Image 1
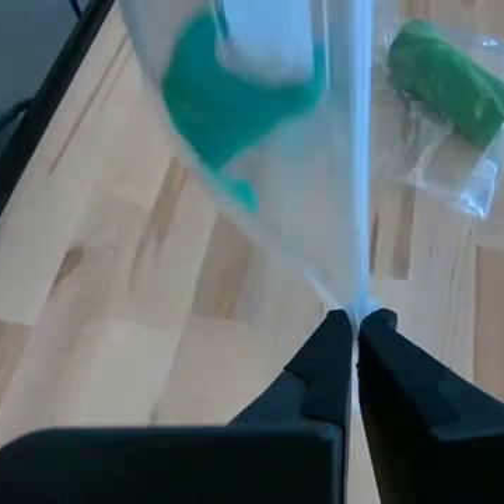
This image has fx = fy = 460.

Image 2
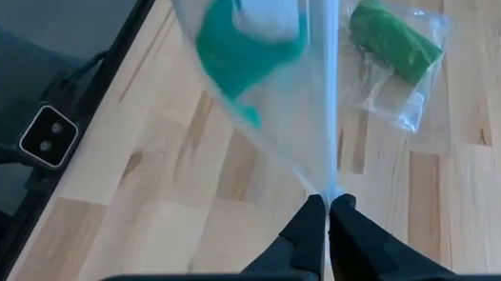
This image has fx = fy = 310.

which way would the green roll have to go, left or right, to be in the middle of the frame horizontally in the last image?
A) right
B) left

B

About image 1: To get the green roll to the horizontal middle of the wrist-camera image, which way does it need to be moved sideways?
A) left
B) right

A

